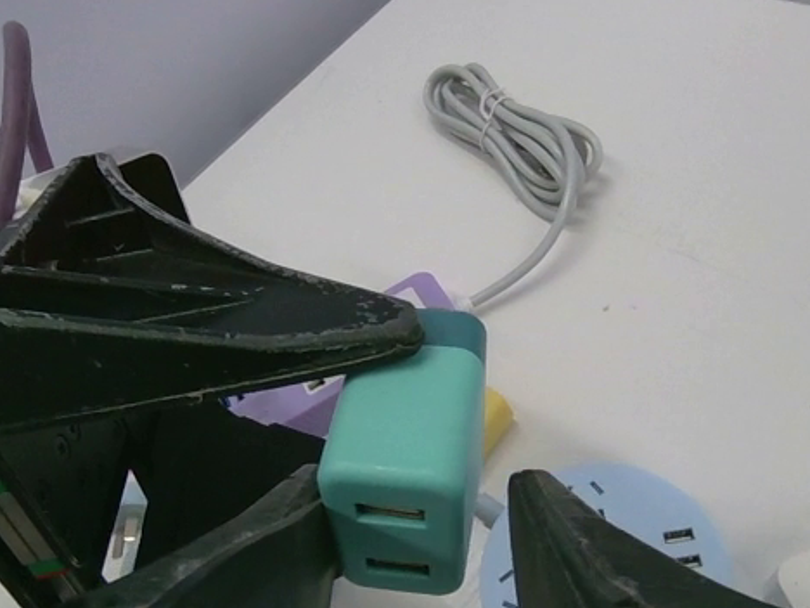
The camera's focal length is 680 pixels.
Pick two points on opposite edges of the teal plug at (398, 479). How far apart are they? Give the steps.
Real size: about 5.5 cm
Opposite edges: (383, 588), (422, 310)
Size in the image = sqrt((422 - 383)^2 + (588 - 310)^2) = 281 px
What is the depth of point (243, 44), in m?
0.599
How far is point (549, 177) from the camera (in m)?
0.431
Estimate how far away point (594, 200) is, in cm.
43.8
